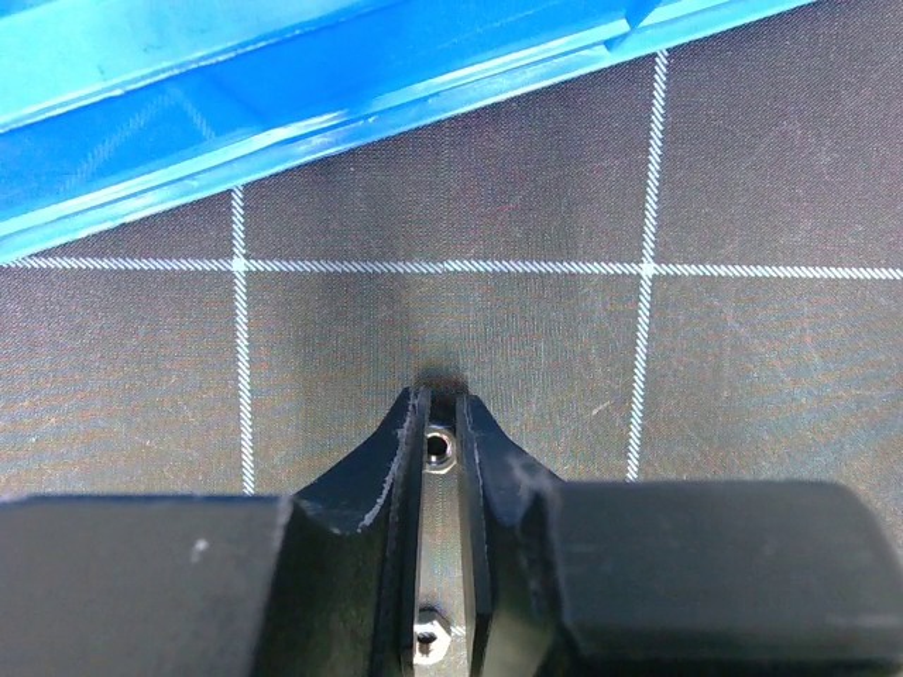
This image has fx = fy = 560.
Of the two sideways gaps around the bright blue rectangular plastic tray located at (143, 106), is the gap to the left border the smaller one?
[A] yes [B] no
A
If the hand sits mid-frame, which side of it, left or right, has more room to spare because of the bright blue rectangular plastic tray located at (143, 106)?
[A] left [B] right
B
